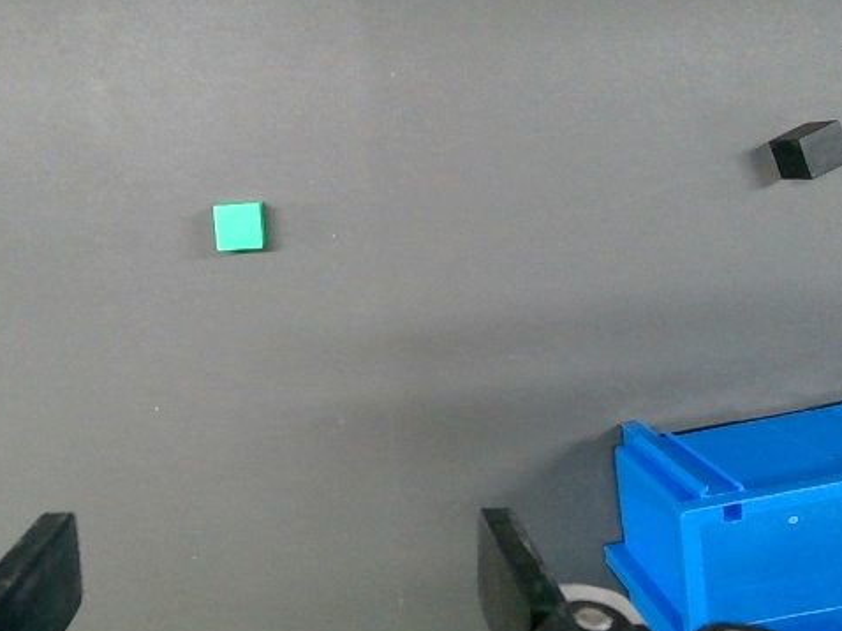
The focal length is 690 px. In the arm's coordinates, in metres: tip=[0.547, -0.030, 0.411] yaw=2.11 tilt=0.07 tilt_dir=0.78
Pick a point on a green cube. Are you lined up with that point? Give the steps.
Green cube: pixel (238, 221)
Spot straight below the gripper: (304, 298)
Error right in the image ~ -0.048 m
Error up in the image ~ 0.066 m
Image right, in the arm's axes = (cos(yaw), sin(yaw)) = (cos(2.11), sin(2.11)) = (-0.513, 0.858)
Image up, in the arm's axes = (-sin(yaw), cos(yaw)) = (-0.858, -0.513)
Move = error right * image right + error up * image up = -0.048 * (-0.513, 0.858) + 0.066 * (-0.858, -0.513) = (-0.032, -0.075) m
Goal = tip + move = (0.547, -0.030) + (-0.032, -0.075) = (0.515, -0.105) m
Length of the move = sqrt((-0.032)**2 + (-0.075)**2) = 0.082 m
Lined up (within 0.02 m)? 0.082 >= 0.02, so no
